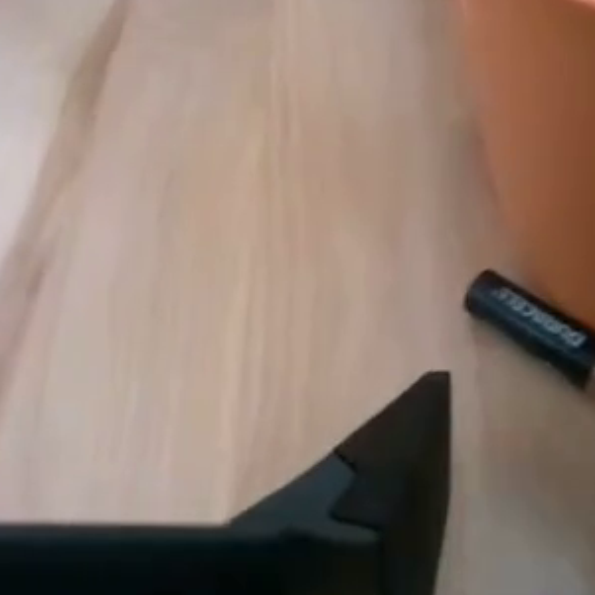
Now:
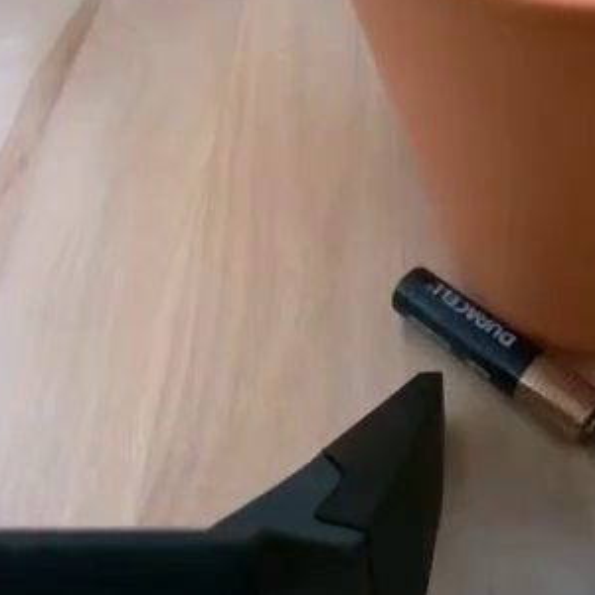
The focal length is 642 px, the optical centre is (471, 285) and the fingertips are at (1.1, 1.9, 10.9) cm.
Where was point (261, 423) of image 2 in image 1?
[345, 411]
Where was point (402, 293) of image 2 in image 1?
[473, 295]
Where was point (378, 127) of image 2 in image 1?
[426, 130]
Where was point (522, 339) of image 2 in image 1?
[591, 338]
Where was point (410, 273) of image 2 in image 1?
[479, 276]
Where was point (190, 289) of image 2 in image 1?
[259, 287]
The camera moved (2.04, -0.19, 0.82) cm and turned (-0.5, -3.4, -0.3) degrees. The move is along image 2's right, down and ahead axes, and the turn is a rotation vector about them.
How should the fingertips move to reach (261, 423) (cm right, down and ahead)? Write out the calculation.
Match in image 1: (345, 411)
Lens distortion: small
Corrected for the turn = (345, 411) rotated by (0.5, 3.4, 0.3) degrees = (384, 403)
Parallax in x = 384 - 261 = 123 px
Pixels from centre = 384 - 471 = -87 px
Depth = (focal length * move right - pixels from centre * move ahead) / parallax = (642 * 2.04 - (-87) * 0.82) / 123 = (1309.68 - (-71.34)) / 123 = 1381.02 / 123 = 11.2 cm
Right of the camera = (x - centre x) * depth / focal length = (261 - 471) * 11.2 / 642 = -3.7 cm
Down from the camera = (y - centre y) * depth / focal length = (423 - 285) * 11.2 / 642 = 2.4 cm
From the fingertips = (right, down, depth) - fingertips = (-3.7, 2.4, 11.2) - (1.1, 1.9, 10.9) = (-4.8, 0.5, 0.3) cm
Between the fingers? maybe
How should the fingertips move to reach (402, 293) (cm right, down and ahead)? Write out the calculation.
Match in image 1: (473, 295)
Lens distortion: small
Corrected for the turn = (473, 295) rotated by (0.5, 3.4, 0.3) degrees = (511, 290)
Parallax in x = 511 - 402 = 109 px
Pixels from centre = 511 - 471 = 40 px
Depth = (focal length * move right - pixels from centre * move ahead) / parallax = (642 * 2.04 - 40 * 0.82) / 109 = (1309.68 - 32.8) / 109 = 1276.88 / 109 = 11.7 cm
Right of the camera = (x - centre x) * depth / focal length = (402 - 471) * 11.7 / 642 = -1.3 cm
Down from the camera = (y - centre y) * depth / focal length = (293 - 285) * 11.7 / 642 = 0.1 cm
From the fingertips = (right, down, depth) - fingertips = (-1.3, 0.1, 11.7) - (1.1, 1.9, 10.9) = (-2.4, -1.8, 0.8) cm
Between the fingers? maybe
